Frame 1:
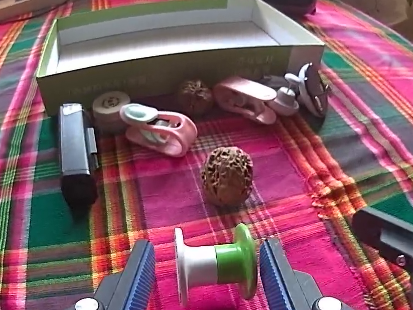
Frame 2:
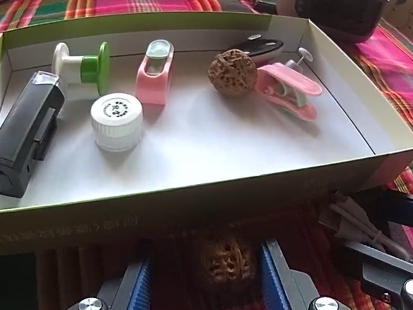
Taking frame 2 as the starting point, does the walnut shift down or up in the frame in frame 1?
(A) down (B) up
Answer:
A
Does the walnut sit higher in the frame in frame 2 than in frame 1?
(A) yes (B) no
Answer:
A
